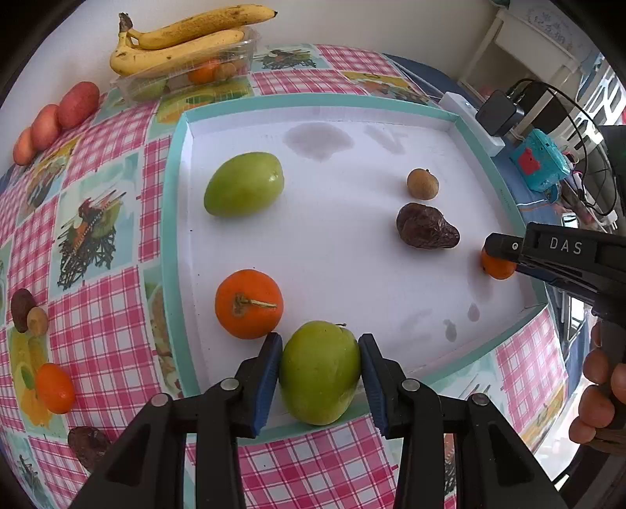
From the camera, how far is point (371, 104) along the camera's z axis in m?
0.180

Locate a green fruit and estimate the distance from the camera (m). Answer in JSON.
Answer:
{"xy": [320, 371], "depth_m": 0.090}

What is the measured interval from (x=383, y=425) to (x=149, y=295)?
0.494ft

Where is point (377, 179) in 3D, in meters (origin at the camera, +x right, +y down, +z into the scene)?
(0.049, -0.076, 0.177)

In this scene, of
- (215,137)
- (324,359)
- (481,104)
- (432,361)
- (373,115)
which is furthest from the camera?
(481,104)

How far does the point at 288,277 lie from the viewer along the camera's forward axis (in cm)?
14.4

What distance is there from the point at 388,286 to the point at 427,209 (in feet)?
0.189

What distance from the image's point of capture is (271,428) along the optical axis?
104mm

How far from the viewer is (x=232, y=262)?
0.462 ft

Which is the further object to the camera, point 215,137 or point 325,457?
point 215,137

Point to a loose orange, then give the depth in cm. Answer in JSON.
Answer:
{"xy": [248, 302], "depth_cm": 10.6}

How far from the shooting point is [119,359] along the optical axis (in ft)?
0.370

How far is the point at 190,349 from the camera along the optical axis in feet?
0.392

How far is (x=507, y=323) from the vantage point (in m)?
0.164

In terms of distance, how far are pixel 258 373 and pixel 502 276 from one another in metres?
0.189

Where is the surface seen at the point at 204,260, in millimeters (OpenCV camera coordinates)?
(-71, -10, 138)

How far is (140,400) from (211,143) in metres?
0.200

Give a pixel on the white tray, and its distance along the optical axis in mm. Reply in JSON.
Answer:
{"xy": [176, 196], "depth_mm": 130}

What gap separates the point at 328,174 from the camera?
170 mm

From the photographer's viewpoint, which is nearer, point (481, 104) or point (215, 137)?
point (215, 137)
